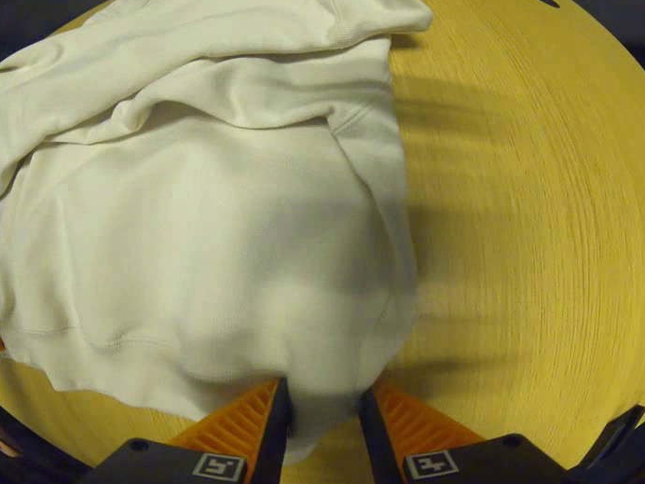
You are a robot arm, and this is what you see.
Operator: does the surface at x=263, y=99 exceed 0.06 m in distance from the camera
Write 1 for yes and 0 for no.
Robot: 1
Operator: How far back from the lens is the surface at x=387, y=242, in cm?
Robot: approx. 12.8 cm
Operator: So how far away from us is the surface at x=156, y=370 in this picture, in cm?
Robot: approx. 12.6 cm
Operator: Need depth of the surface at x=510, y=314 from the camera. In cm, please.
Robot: approx. 12.8 cm
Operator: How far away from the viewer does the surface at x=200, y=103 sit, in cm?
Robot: approx. 13.1 cm
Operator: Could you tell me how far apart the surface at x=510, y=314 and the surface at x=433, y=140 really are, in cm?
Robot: approx. 11.2 cm
